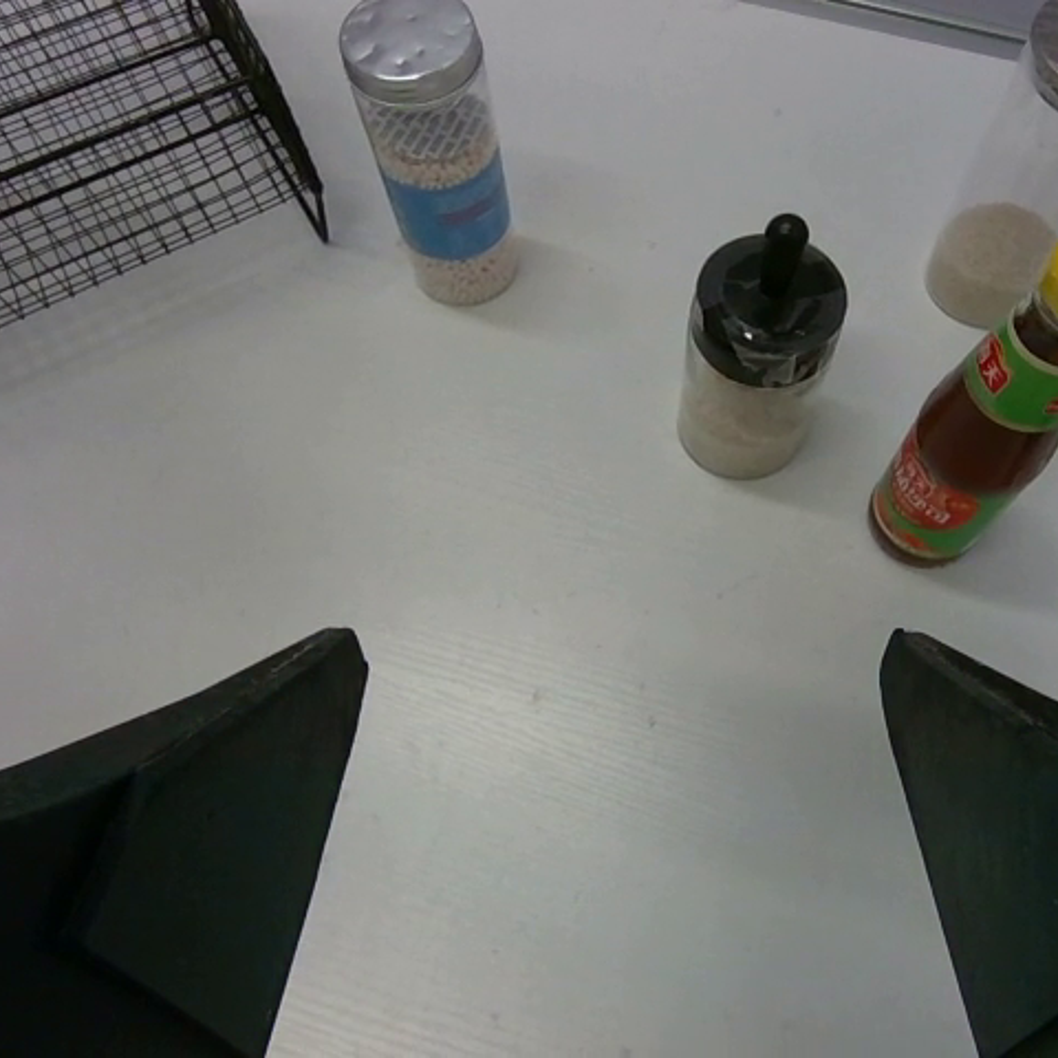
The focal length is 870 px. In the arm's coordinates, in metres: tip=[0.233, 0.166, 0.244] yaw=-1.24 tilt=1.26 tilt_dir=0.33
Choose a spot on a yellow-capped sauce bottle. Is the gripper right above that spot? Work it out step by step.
Yellow-capped sauce bottle: pixel (992, 419)
Where the gripper would land: (627, 799)
Error right in the picture ≈ 0.130 m
Error up in the picture ≈ 0.115 m
Picture right, in the arm's axes = (cos(yaw), sin(yaw)) = (cos(-1.24), sin(-1.24)) = (0.325, -0.946)
Picture up, in the arm's axes = (-sin(yaw), cos(yaw)) = (0.946, 0.325)
Move = error right · picture right + error up · picture up = 0.130 · (0.325, -0.946) + 0.115 · (0.946, 0.325) = (0.151, -0.086) m
New position = tip + move = (0.233, 0.166) + (0.151, -0.086) = (0.384, 0.080) m
Length of the move = √(0.151² + (-0.086)²) = 0.174 m
Lined up (within 0.02 m)? 0.174 ≥ 0.02, so no
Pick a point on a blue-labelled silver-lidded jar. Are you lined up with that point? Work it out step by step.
Blue-labelled silver-lidded jar: pixel (411, 54)
Where the gripper would land: (627, 799)
Error right in the picture ≈ -0.084 m
Error up in the picture ≈ 0.272 m
Picture right, in the arm's axes = (cos(yaw), sin(yaw)) = (cos(-1.24), sin(-1.24)) = (0.325, -0.946)
Picture up, in the arm's axes = (-sin(yaw), cos(yaw)) = (0.946, 0.325)
Move = error right · picture right + error up · picture up = -0.084 · (0.325, -0.946) + 0.272 · (0.946, 0.325) = (0.230, 0.168) m
New position = tip + move = (0.233, 0.166) + (0.230, 0.168) = (0.463, 0.334) m
Length of the move = √(0.230² + 0.168²) = 0.285 m
Lined up (within 0.02 m)? 0.285 ≥ 0.02, so no
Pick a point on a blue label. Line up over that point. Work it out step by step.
Blue label: pixel (459, 221)
Where the gripper would land: (627, 799)
Error right in the picture ≈ -0.079 m
Error up in the picture ≈ 0.261 m
Picture right, in the arm's axes = (cos(yaw), sin(yaw)) = (cos(-1.24), sin(-1.24)) = (0.325, -0.946)
Picture up, in the arm's axes = (-sin(yaw), cos(yaw)) = (0.946, 0.325)
Move = error right · picture right + error up · picture up = -0.079 · (0.325, -0.946) + 0.261 · (0.946, 0.325) = (0.221, 0.160) m
New position = tip + move = (0.233, 0.166) + (0.221, 0.160) = (0.454, 0.326) m
Length of the move = √(0.221² + 0.160²) = 0.273 m
Lined up already (within 0.02 m)? 0.273 ≥ 0.02, so no
